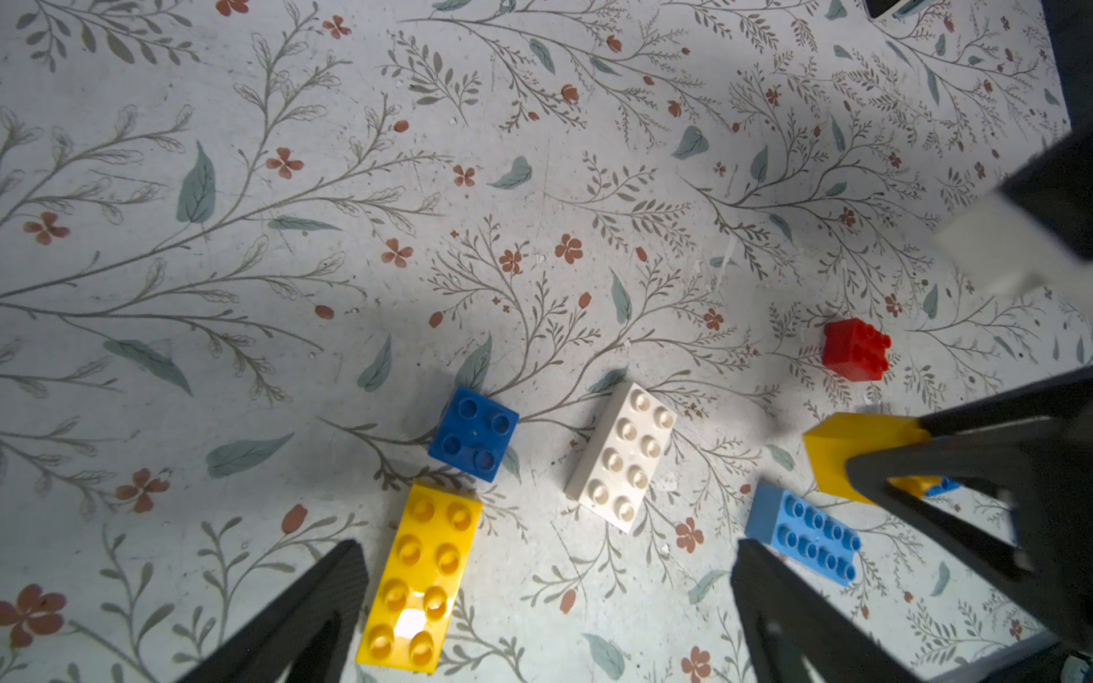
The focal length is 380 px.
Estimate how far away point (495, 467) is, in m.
0.173
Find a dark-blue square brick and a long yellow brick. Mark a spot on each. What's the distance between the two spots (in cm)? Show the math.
Dark-blue square brick: at (472, 432), depth: about 17.2 cm
Long yellow brick: at (420, 578), depth: about 16.0 cm
Difference across the image: about 5.8 cm
Depth difference = 17.2 - 16.0 = 1.2 cm
Total distance = sqrt(difference across the image^2 + depth difference^2) = sqrt(5.8^2 + 1.2^2) = 5.9 cm
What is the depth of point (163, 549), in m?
0.148
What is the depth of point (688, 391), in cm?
23.4
